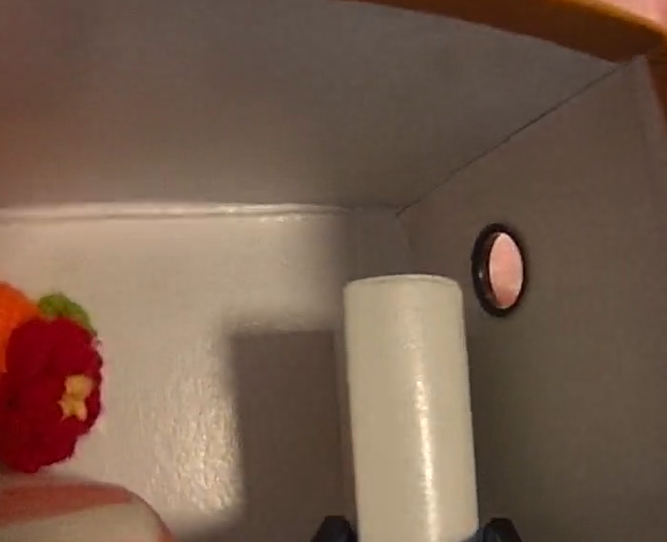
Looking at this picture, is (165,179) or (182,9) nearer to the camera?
(182,9)

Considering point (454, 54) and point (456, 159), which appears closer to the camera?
point (454, 54)

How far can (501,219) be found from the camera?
0.582 feet

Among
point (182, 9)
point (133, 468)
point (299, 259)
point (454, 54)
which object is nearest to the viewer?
point (182, 9)

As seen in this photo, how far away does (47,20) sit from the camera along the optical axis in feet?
0.35

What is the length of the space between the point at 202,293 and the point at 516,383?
0.288 feet

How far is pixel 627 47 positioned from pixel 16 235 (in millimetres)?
157

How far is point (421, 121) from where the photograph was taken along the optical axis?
162 millimetres

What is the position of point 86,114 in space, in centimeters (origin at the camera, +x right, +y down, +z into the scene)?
(-5.3, -3.4, 14.3)

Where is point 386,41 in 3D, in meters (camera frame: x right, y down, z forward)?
(0.009, -0.043, 0.127)

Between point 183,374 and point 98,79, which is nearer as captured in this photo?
point 98,79

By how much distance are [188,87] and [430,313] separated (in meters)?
0.07

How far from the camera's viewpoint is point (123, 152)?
165mm

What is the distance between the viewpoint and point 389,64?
13.5 cm

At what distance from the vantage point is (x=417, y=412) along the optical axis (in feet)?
0.42

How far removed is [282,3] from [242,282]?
0.329ft

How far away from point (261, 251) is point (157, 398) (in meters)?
0.05

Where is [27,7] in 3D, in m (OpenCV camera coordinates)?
(-0.050, -0.044, 0.103)

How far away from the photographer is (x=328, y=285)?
8.15 inches

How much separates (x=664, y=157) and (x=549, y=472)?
3.13 inches

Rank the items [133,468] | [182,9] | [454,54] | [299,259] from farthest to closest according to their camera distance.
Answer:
[299,259] > [133,468] > [454,54] > [182,9]

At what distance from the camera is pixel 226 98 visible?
14.5 cm

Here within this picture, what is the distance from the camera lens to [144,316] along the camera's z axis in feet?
0.62
